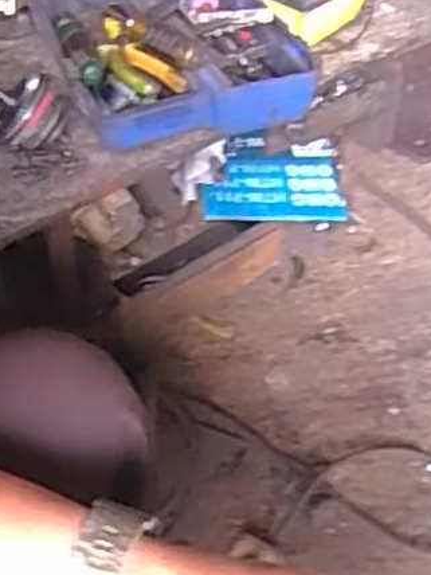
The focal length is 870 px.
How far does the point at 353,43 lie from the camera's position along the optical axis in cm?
101.0

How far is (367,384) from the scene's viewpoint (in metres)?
1.051

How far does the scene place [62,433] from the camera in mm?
449

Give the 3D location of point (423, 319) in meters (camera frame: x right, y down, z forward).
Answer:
(0.257, 0.037, 1.123)

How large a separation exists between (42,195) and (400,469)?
0.482 meters

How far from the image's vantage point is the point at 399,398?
1.041m

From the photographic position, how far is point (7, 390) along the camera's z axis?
44.6 cm

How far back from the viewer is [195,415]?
1.025 m

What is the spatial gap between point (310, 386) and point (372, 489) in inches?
5.41

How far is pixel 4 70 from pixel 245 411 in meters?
0.477

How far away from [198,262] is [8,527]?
0.713m

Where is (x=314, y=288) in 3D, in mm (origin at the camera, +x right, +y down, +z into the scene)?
(128, -1, 1155)

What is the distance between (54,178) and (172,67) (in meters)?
0.159

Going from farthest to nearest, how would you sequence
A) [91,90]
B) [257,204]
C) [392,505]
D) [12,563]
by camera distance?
[257,204] > [392,505] > [91,90] > [12,563]

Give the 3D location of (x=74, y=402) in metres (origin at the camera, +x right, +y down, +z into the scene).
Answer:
(-0.073, 0.059, 0.452)

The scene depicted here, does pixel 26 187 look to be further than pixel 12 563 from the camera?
Yes

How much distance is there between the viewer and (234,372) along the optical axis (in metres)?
1.053

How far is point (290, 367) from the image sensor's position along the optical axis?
3.469ft

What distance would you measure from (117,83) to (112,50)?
6.1 cm

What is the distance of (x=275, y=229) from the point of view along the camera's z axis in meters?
1.127

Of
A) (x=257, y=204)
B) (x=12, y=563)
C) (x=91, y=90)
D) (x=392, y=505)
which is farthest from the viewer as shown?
(x=257, y=204)

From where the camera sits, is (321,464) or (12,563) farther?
(321,464)
